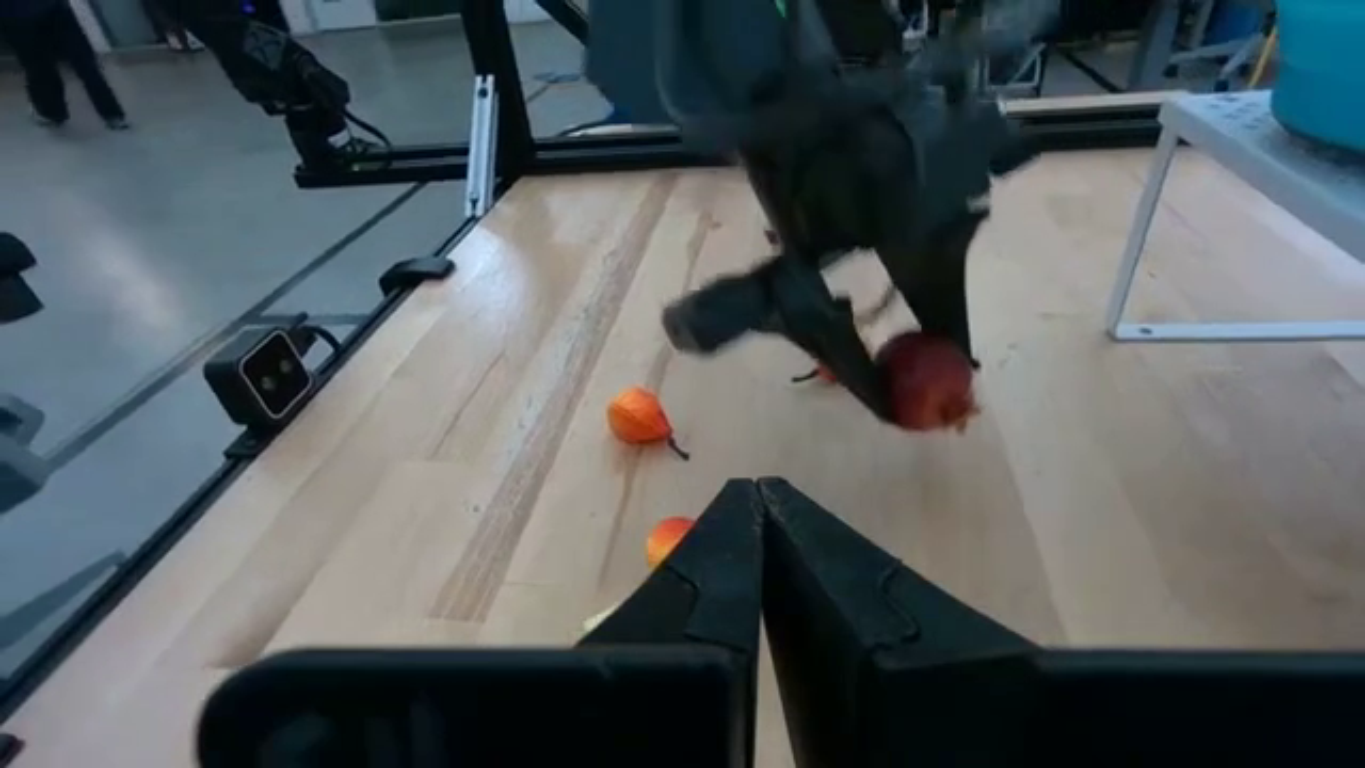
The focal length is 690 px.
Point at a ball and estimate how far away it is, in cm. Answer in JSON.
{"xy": [928, 382], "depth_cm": 31.3}
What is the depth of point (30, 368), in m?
2.25
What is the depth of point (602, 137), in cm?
79.2
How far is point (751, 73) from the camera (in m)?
0.21
